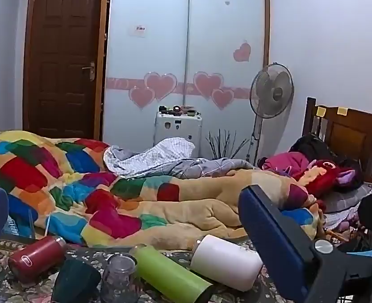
How far back from the lens is the dark green cup at x=74, y=283 in m? Use a full sentence. -> The dark green cup at x=74, y=283 is at a depth of 0.40 m.
How far back from the lens is the surface at x=241, y=143 in m? Use a full sentence. -> The surface at x=241, y=143 is at a depth of 2.61 m.
How far back from the lens is the red bottle at x=37, y=258 in m? Use a full sentence. -> The red bottle at x=37, y=258 is at a depth of 0.44 m.
How far back from the lens is the surface at x=181, y=98 in m? Use a full sentence. -> The surface at x=181, y=98 is at a depth of 2.41 m.
How far back from the lens is the surface at x=285, y=284 in m? Use a full sentence. -> The surface at x=285, y=284 is at a depth of 0.09 m.
How far back from the lens is the surface at x=230, y=131 in m? Use a full sentence. -> The surface at x=230, y=131 is at a depth of 2.58 m.
Could you work out the distance between the red bottle at x=37, y=258 and the dark green cup at x=74, y=283 in m? Use a full sentence. -> The red bottle at x=37, y=258 and the dark green cup at x=74, y=283 sit about 0.11 m from each other.
